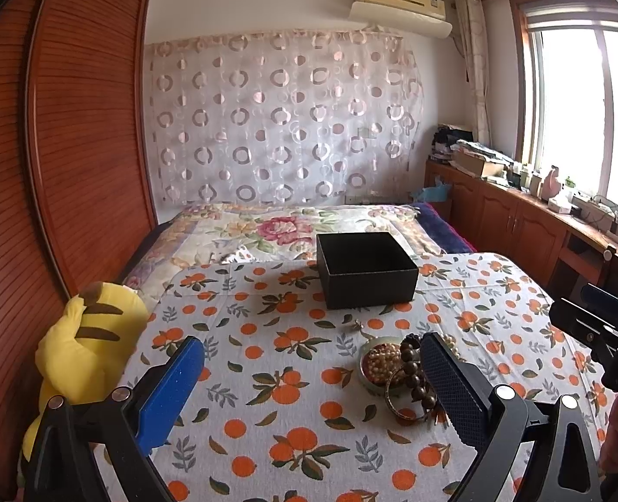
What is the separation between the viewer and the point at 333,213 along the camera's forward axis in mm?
1445

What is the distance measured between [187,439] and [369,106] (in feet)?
7.550

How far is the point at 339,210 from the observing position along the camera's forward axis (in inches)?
58.49

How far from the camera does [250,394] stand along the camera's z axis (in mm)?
239

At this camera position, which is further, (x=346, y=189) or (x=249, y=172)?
(x=346, y=189)

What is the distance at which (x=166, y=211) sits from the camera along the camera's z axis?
2.134 metres

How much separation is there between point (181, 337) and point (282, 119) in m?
2.000

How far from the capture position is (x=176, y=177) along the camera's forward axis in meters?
2.027

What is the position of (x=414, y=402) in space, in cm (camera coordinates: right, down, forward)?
(10.6, 15.2, 22.3)

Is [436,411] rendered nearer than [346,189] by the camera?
Yes

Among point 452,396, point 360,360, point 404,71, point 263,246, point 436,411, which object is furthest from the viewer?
point 404,71

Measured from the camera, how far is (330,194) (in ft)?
7.453

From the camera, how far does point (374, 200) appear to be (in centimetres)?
228.4

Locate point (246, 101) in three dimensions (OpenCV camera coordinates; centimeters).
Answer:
(-49.5, -118.0, 183.6)

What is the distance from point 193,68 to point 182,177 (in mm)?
942

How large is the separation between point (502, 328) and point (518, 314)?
0.060 m

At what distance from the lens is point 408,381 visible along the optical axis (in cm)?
22.6
